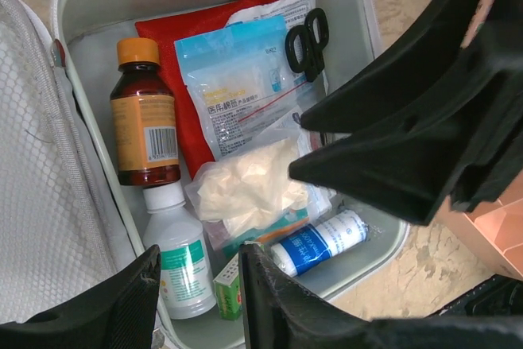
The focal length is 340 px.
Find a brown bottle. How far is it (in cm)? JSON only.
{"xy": [141, 97], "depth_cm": 22.3}
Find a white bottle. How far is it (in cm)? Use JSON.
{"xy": [173, 232], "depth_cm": 24.3}
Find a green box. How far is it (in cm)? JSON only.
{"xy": [227, 281], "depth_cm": 24.9}
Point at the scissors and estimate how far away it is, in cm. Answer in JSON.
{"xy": [309, 67], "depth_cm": 27.6}
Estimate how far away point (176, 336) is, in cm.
21.6
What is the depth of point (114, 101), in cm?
22.7
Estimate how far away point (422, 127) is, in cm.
13.8
